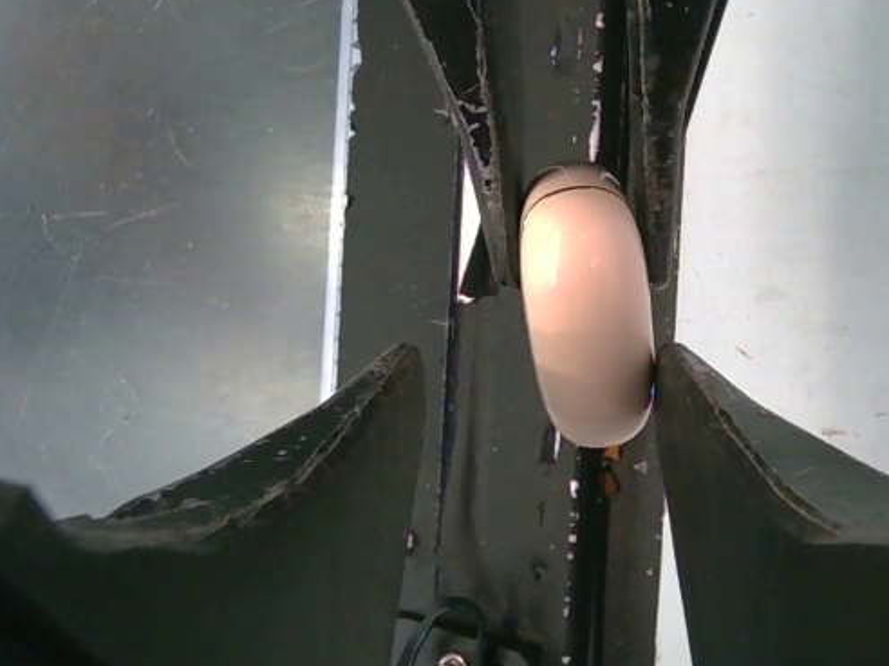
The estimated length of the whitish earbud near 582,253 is five centimetres.
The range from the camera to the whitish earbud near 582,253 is thirteen centimetres.
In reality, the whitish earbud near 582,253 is two centimetres wide.
